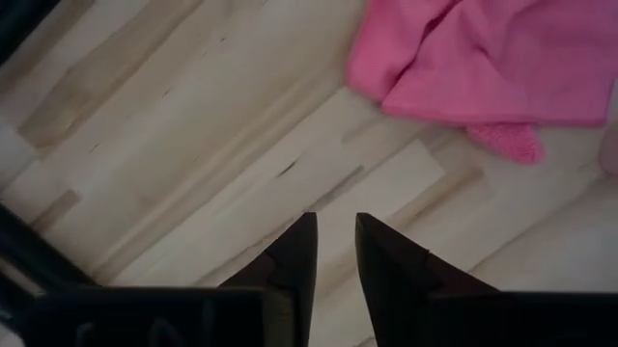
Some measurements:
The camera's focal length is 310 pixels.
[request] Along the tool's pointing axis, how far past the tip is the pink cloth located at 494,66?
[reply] Roughly 13.8 centimeters
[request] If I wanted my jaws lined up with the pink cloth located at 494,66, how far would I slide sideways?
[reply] Right 12.0 centimeters
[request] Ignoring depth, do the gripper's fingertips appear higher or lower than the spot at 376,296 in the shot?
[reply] Higher
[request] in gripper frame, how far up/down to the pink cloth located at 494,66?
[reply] Up 5.4 centimeters
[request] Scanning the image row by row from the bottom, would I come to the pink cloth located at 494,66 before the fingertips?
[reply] No
